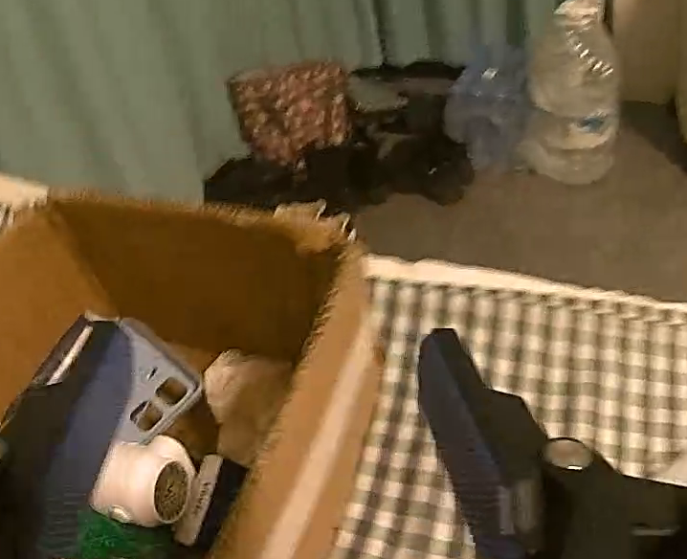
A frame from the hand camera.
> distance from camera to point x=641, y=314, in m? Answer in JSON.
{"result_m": 0.370}
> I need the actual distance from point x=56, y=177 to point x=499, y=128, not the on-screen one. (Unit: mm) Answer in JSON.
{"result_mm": 1060}
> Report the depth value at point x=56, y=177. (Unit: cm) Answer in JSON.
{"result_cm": 96.5}
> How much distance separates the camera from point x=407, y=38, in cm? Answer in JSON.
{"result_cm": 193.4}
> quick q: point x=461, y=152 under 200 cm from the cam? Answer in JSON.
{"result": true}
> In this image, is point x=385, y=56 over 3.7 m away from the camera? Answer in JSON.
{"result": false}
